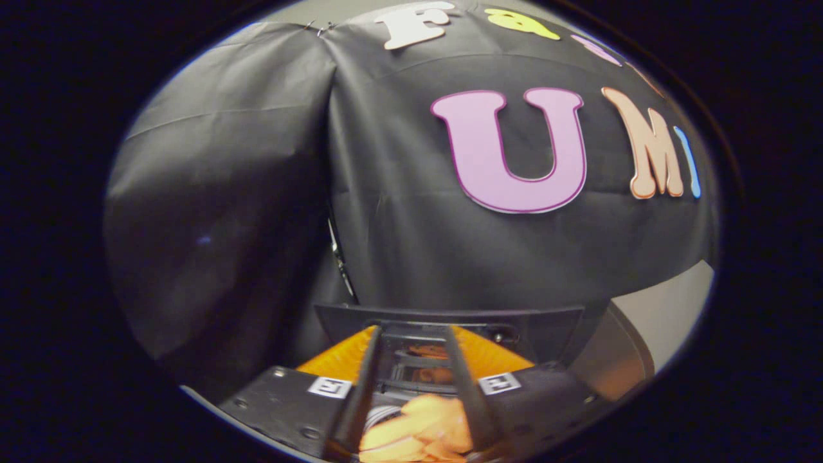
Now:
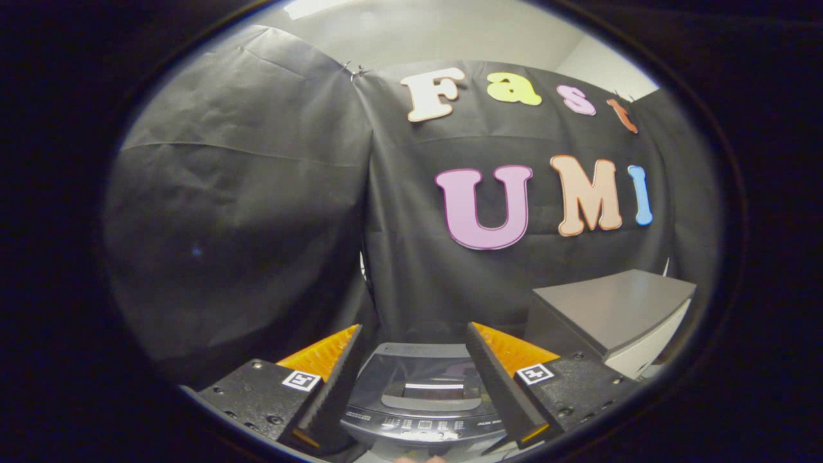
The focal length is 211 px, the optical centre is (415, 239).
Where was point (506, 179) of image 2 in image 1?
[546, 105]
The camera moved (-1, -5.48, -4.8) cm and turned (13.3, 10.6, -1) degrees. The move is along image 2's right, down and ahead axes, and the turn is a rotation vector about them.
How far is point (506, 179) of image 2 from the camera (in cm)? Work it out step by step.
In image 1: (546, 105)
Lens distortion: too large to triangulate
Depth ≈ 42.3 cm
